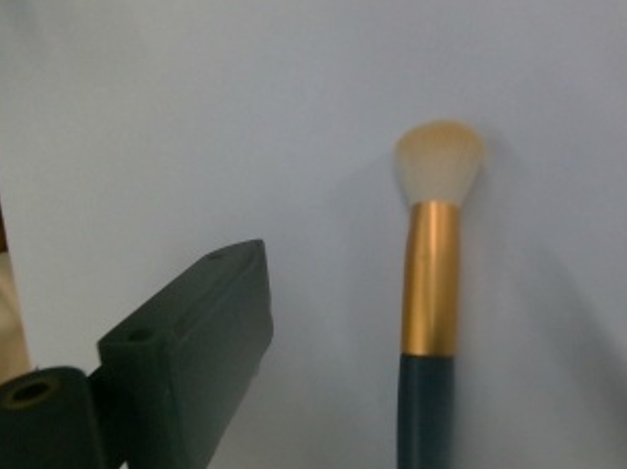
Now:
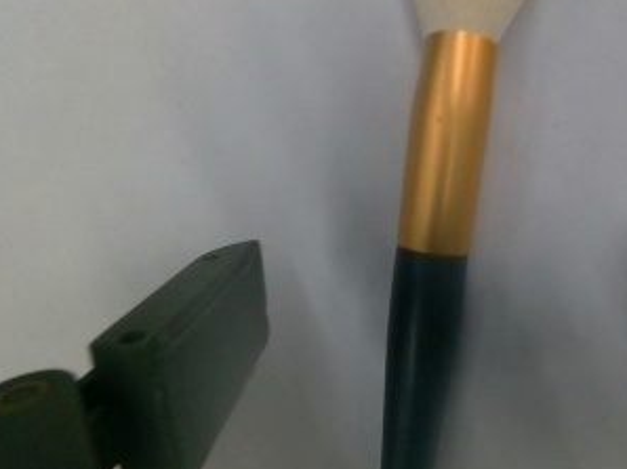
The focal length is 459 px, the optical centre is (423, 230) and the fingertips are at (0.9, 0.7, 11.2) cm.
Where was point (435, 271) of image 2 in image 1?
[429, 372]
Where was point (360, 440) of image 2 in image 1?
out of view
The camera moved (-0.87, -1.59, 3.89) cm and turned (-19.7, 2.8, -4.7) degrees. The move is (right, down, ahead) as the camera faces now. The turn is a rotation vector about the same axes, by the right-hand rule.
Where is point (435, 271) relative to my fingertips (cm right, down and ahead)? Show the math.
Same point in image 1: (429, 372)
Lens distortion: small
Corrected for the turn = (429, 372) rotated by (19.7, -2.8, 4.7) degrees = (402, 209)
Shift in y = 209 - 271 = -62 px
Pixels from centre = 209 - 230 = -21 px
Depth = (focal length × move down - pixels from centre × move ahead) / shift = (459 × (-1.59) - (-21) × 3.89) / (-62) = (-729.81 - (-81.69)) / (-62) = -648.12 / (-62) = 10.5 cm
Right of the camera = (x - centre x) × depth / focal length = (435 - 423) × 10.5 / 459 = 0.3 cm
Down from the camera = (y - centre y) × depth / focal length = (271 - 230) × 10.5 / 459 = 0.9 cm
Offset = (right, down, depth) - fingertips = (0.3, 0.9, 10.5) - (0.9, 0.7, 11.2) = (-0.6, 0.2, -0.7) cm
Between the fingers? yes
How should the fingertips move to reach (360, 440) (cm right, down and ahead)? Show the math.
Same point in image 1: out of view, so can't triangulate
Estimated depth ≈ 12.1 cm
Right of the camera = (x - centre x) × depth / focal length = (360 - 423) × 12.1 / 459 = -1.7 cm
Down from the camera = (y - centre y) × depth / focal length = (440 - 230) × 12.1 / 459 = 5.5 cm
Offset = (right, down, depth) - fingertips = (-1.7, 5.5, 12.1) - (0.9, 0.7, 11.2) = (-2.6, 4.8, 0.9) cm
Between the fingers? no
